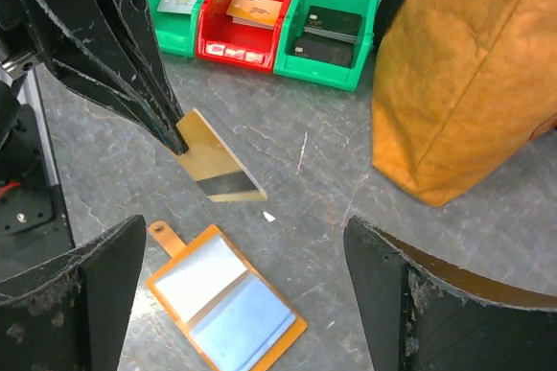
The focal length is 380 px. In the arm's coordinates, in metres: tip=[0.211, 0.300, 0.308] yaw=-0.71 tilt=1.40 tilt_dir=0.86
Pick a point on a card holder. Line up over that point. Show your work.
Card holder: at (238, 322)
Spot straight below the gripper: (243, 328)
Offset right in the picture ≈ -0.006 m
Offset up in the picture ≈ 0.007 m
Picture right, in the arm's axes = (cos(yaw), sin(yaw)) = (cos(-0.71), sin(-0.71)) = (0.758, -0.652)
Picture up, in the arm's axes = (-sin(yaw), cos(yaw)) = (0.652, 0.758)
Move = offset right × picture right + offset up × picture up = -0.006 × (0.758, -0.652) + 0.007 × (0.652, 0.758) = (0.000, 0.009) m
New position = tip + move = (0.211, 0.300) + (0.000, 0.009) = (0.211, 0.309) m
Distance to move = √(0.000² + 0.009²) = 0.009 m
Lined up already (within 0.02 m)? 0.009 < 0.02, so yes
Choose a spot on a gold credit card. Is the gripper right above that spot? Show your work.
Gold credit card: at (208, 161)
Spot straight below the gripper: (243, 328)
Offset right in the picture ≈ -0.018 m
Offset up in the picture ≈ 0.050 m
Picture right, in the arm's axes = (cos(yaw), sin(yaw)) = (cos(-0.71), sin(-0.71)) = (0.758, -0.652)
Picture up, in the arm's axes = (-sin(yaw), cos(yaw)) = (0.652, 0.758)
Move = offset right × picture right + offset up × picture up = -0.018 × (0.758, -0.652) + 0.050 × (0.652, 0.758) = (0.019, 0.050) m
New position = tip + move = (0.211, 0.300) + (0.019, 0.050) = (0.230, 0.350) m
Distance to move = √(0.019² + 0.050²) = 0.053 m
Lined up (within 0.02 m)? 0.053 ≥ 0.02, so no
